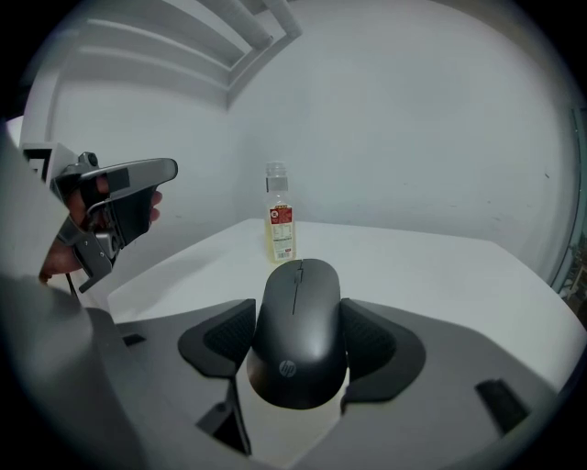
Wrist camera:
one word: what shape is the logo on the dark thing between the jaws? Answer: round
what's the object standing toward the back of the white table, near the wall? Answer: a clear bottle
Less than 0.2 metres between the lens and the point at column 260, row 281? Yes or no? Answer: no
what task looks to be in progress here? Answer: gripping a computer mouse
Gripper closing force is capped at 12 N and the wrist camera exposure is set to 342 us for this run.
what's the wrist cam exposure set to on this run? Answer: The wrist camera exposure is set to 342 us.
